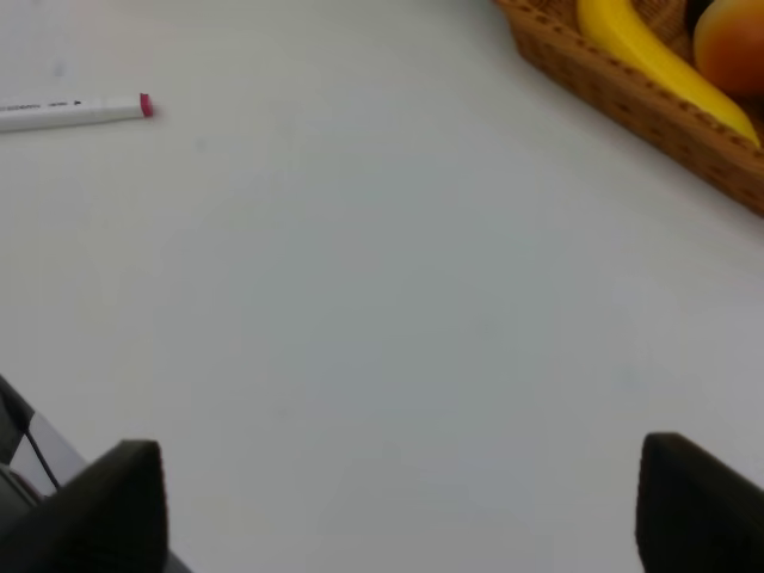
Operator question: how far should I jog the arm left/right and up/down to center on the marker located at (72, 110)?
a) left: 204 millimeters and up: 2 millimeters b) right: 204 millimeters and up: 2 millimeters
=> a
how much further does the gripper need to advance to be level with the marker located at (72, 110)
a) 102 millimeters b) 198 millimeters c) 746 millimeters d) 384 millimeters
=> d
